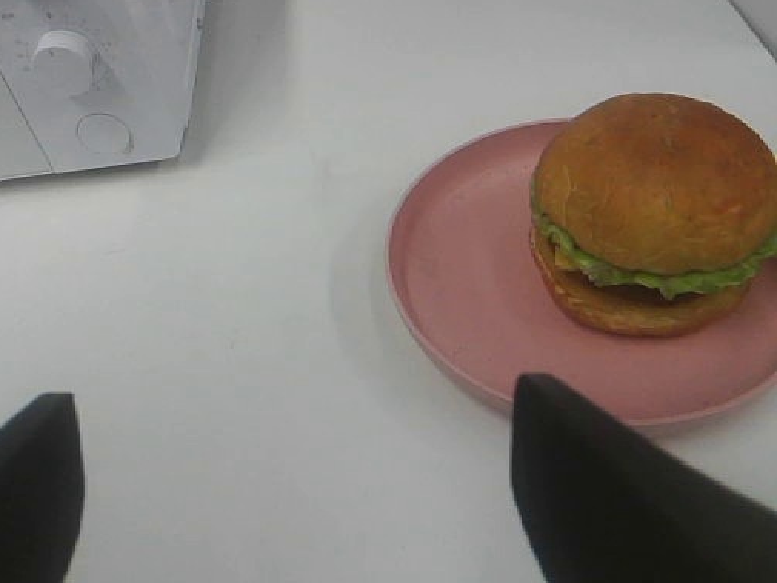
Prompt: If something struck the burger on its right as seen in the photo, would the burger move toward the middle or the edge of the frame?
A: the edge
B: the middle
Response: B: the middle

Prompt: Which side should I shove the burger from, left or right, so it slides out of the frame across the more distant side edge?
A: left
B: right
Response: B: right

